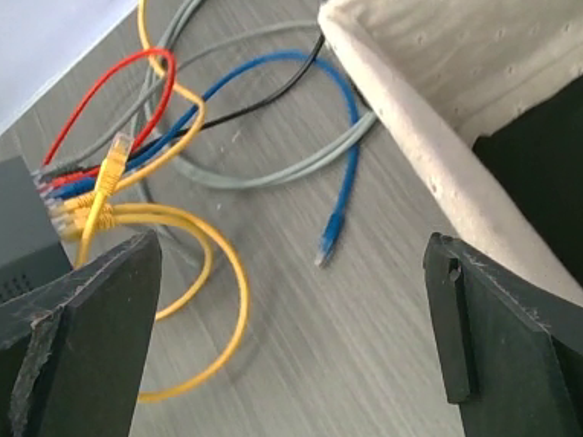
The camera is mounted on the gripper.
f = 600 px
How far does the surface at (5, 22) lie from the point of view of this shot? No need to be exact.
70 cm.

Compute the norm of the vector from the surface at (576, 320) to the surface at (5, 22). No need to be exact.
76 cm.

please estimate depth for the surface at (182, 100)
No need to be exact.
60 cm.

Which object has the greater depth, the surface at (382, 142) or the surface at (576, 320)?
The surface at (382, 142).

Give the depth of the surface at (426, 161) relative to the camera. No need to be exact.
26 cm.

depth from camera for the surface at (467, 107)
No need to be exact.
43 cm.

